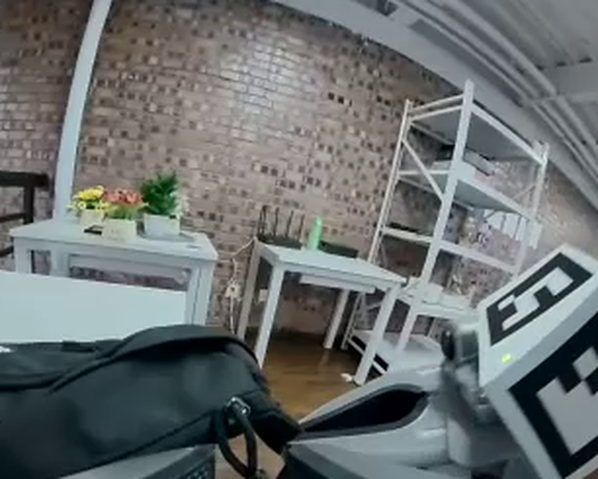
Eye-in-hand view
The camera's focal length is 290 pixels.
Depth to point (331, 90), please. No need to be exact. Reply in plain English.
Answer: Point (331, 90) sits about 2.0 meters away.
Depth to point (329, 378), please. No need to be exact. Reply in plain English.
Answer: Point (329, 378) sits about 1.8 meters away.
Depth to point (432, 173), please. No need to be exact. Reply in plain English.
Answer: Point (432, 173) sits about 1.9 meters away.
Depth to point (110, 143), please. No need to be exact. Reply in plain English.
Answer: Point (110, 143) sits about 1.6 meters away.
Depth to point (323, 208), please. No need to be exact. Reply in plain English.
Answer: Point (323, 208) sits about 2.1 meters away.
